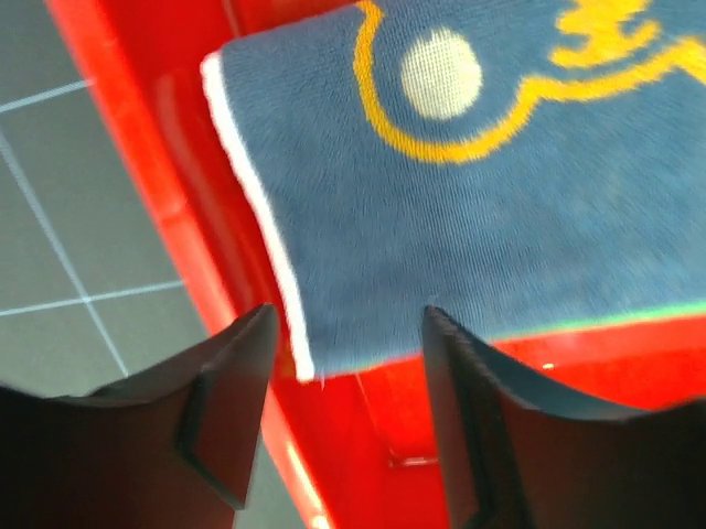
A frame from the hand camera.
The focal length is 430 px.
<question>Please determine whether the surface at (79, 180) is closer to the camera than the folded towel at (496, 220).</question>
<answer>no</answer>
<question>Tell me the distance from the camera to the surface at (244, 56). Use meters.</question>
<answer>0.140 m, roughly.</answer>
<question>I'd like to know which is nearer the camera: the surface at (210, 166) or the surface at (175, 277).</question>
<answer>The surface at (210, 166) is the nearer one.</answer>
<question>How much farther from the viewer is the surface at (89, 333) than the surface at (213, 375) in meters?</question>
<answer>My estimate is 0.186 m.</answer>
